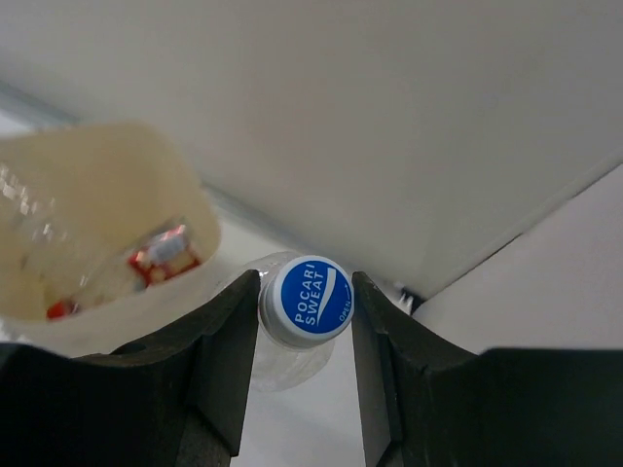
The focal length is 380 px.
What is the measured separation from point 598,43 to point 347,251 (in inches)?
18.56

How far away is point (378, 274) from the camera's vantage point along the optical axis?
746 millimetres

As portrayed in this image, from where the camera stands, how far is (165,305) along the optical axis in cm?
38.2

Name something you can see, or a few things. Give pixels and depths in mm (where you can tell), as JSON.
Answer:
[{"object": "red-labelled bottle", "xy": [160, 255]}, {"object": "cream bin", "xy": [98, 210], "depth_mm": 482}]

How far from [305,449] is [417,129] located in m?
0.478

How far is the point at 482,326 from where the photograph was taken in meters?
0.551

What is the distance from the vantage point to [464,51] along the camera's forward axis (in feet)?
1.347

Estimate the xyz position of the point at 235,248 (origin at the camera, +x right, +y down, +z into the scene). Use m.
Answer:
(-0.155, 0.033, 0.698)

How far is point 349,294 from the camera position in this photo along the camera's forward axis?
4.65 inches

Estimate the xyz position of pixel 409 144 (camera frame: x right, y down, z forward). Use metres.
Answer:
(0.120, -0.116, 0.515)

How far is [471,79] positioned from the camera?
42.9 cm

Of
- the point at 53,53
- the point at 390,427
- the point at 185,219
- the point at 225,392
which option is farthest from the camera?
the point at 53,53

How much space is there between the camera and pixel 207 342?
8.0cm

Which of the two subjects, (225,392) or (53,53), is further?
(53,53)

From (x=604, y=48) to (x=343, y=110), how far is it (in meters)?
0.285

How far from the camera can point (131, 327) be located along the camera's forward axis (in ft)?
1.226

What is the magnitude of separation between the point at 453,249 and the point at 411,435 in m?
0.609

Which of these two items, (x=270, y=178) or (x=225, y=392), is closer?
(x=225, y=392)
